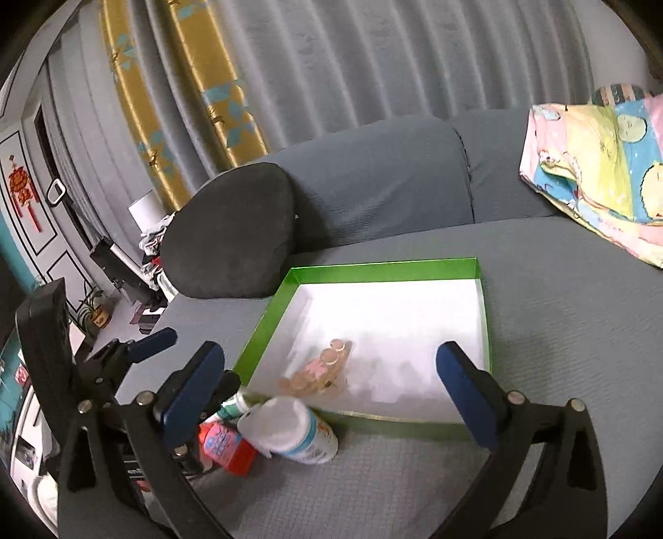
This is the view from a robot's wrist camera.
> Looking at this photo, what's the depth of the spot at [204, 192]? Round it. Answer in a sentence.
Looking through the camera, the spot at [204, 192] is about 56 centimetres away.
> Estimate how far the spot at [441, 278] lies from the spot at [204, 192] in the physical scene. Round it. Answer in a sentence.
The straight-line distance between the spot at [204, 192] and the spot at [441, 278] is 56 centimetres.
> The spot at [441, 278] closer than 50 centimetres to the lens? (yes/no)
yes
